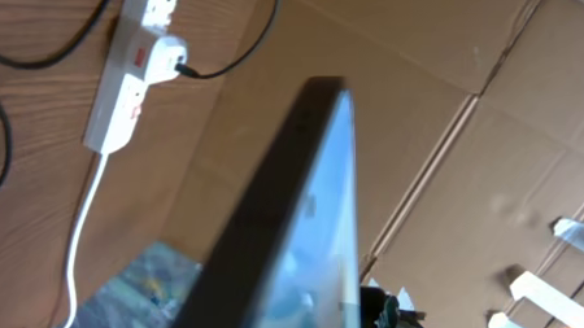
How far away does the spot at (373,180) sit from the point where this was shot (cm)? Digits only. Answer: 84.9
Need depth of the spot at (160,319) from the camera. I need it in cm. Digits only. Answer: 104.8
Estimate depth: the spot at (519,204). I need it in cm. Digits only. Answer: 80.3
